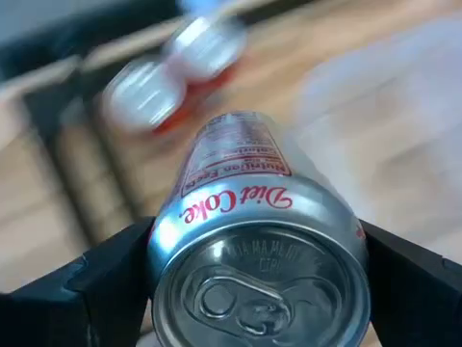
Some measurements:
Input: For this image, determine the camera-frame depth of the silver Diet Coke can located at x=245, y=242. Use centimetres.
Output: ~7.5 cm
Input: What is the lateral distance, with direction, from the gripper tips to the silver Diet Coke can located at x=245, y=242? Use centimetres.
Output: left: 0.5 cm
